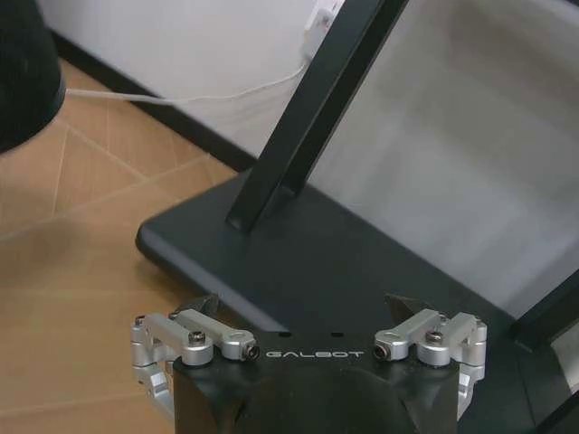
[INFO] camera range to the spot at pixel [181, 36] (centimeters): 79.7
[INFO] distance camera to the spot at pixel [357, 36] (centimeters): 43.4
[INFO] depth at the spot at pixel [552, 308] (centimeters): 60.9
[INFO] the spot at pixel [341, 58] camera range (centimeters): 44.4
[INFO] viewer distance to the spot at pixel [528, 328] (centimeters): 63.2
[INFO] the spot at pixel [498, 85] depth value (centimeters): 62.8
